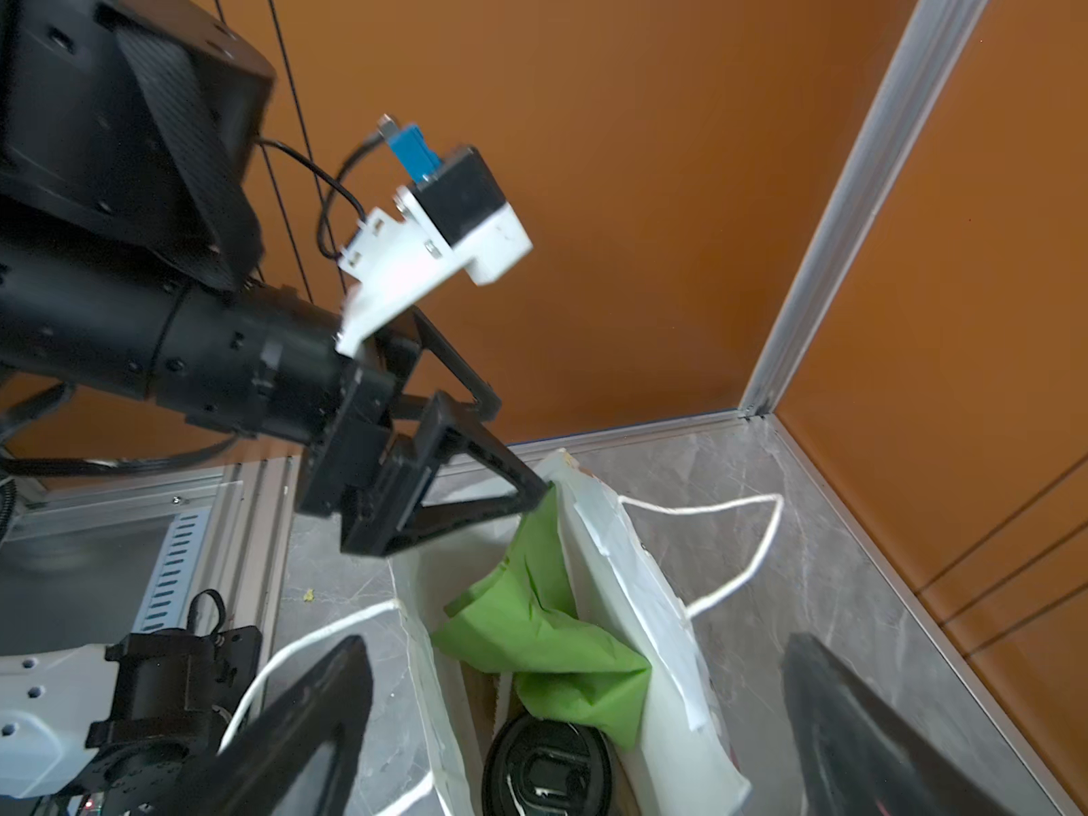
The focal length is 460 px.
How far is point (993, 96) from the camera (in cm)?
45.8
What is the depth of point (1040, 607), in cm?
47.3
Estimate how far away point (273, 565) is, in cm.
51.5
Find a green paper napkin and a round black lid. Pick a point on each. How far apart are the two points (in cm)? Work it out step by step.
Green paper napkin: at (546, 636), depth ~ 28.4 cm
Round black lid: at (546, 767), depth ~ 30.2 cm
Offset in the image plane ~ 8.9 cm
Depth offset = 30.2 - 28.4 = 1.8 cm
Total distance = sqrt(offset in the image plane**2 + depth offset**2) = sqrt(8.9**2 + 1.8**2) = 9.1 cm
